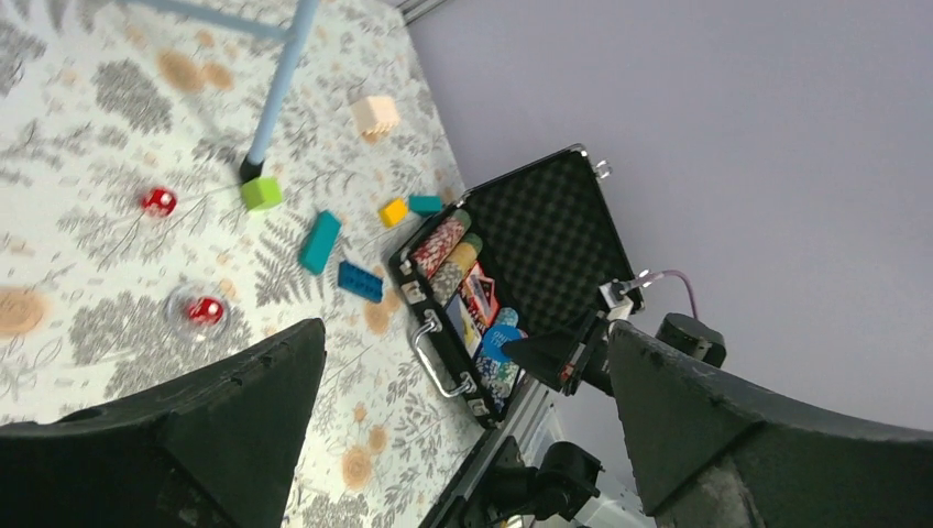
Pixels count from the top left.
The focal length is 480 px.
Prompt: How far is the die at pixel (205, 310) laterally from where the fingertips are?
Response: left: 8.0 in

Prompt: how far is the hand from the blue brick at pixel (358, 281) at the finger tips
Response: 16.2 in

Prompt: from the fingertips, is the thin teal toy brick at pixel (321, 239) under 31 in away
Response: yes

